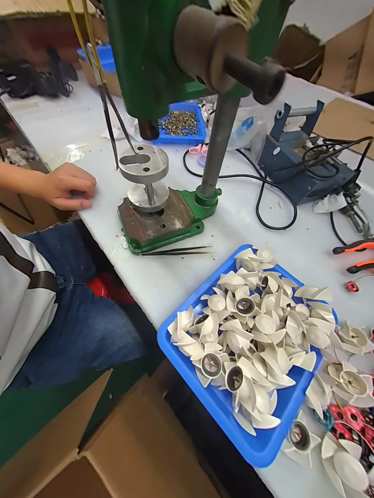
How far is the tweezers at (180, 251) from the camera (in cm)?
29.1
